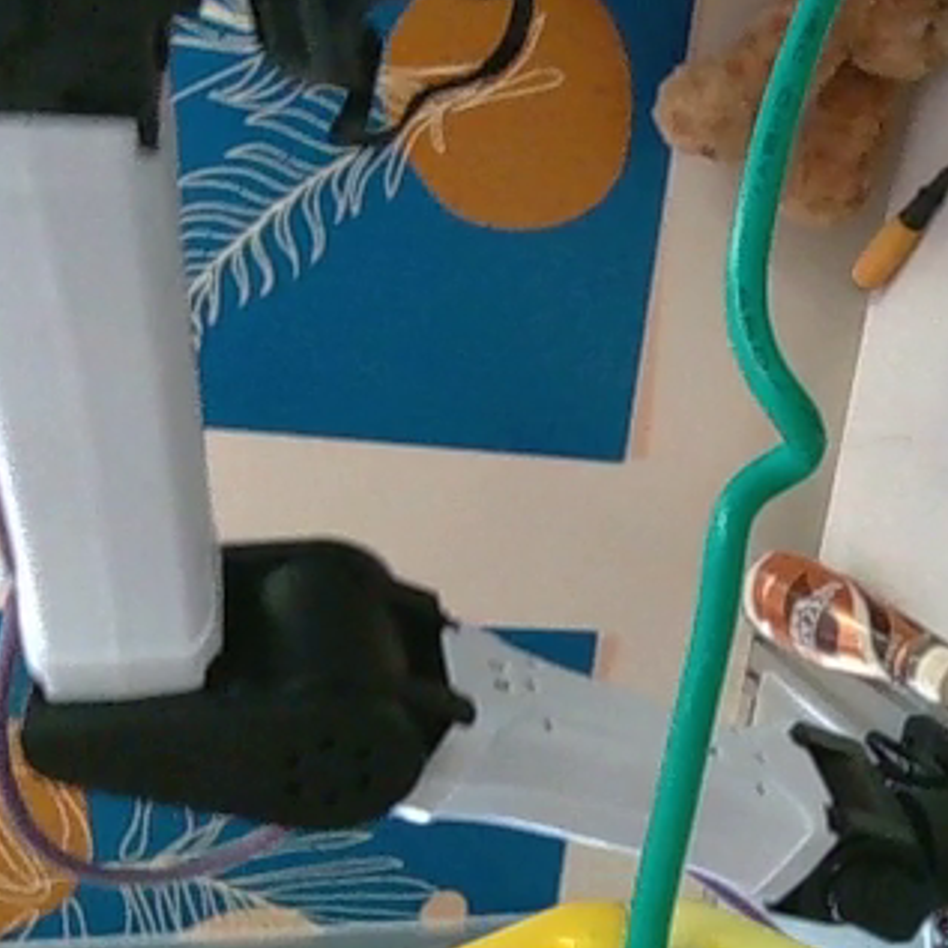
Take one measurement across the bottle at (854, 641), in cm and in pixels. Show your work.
Real size ≈ 4.7 cm
Opposite edges: (840, 670), (875, 600)
Apparent size = √((875 - 840)² + (670 - 600)²) = 78 px
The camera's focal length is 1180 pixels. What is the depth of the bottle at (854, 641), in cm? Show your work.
Depth = focal length × real size / apparent size = 1180 × 4.7 / 78 = 71.1 cm
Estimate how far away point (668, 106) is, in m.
0.686
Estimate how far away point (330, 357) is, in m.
0.734
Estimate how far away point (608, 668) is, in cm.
85.7
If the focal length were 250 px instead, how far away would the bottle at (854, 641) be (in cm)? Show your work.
Depth = focal length × real size / apparent size = 250 × 4.7 / 78 = 15.1 cm
